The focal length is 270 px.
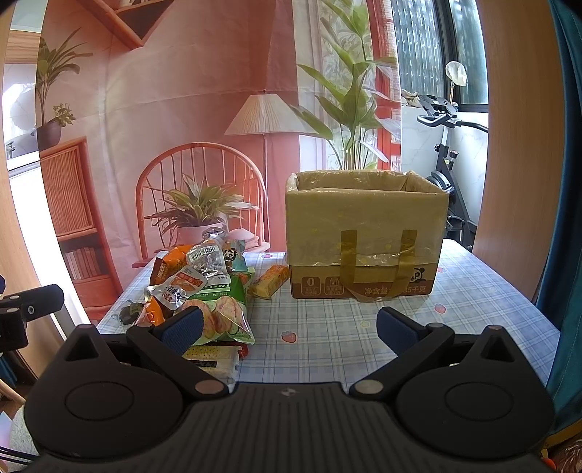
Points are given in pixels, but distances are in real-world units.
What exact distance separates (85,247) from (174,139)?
0.46 meters

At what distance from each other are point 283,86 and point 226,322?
26.32 inches

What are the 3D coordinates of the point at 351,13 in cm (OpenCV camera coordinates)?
(21.0, -75.9, 66.0)

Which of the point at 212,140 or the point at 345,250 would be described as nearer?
the point at 345,250

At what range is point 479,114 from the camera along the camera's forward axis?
1.25 m

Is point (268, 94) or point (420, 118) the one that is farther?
point (420, 118)

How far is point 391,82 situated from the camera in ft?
2.59

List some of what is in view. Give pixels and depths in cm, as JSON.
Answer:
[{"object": "cracker pack", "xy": [215, 358], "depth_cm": 36.6}, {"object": "checked tablecloth", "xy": [327, 328], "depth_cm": 45.2}, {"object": "green chip bag", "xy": [222, 313], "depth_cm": 38.4}, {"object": "exercise bike", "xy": [447, 153], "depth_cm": 132.2}, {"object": "open cardboard box", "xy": [364, 237], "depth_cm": 47.0}, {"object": "yellow bar", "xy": [271, 286], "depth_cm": 55.3}]

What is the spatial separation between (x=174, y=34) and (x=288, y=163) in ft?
1.78

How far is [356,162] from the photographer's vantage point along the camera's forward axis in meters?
0.86

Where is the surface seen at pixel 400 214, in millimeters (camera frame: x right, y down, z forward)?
(194, -45, 447)

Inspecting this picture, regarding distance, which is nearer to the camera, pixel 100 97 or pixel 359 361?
pixel 359 361

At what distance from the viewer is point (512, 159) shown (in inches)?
19.37

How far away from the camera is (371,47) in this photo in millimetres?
725

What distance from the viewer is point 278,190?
0.84m

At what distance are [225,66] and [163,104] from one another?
20.4 cm

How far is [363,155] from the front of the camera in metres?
0.86

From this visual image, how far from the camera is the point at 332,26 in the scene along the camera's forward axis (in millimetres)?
668
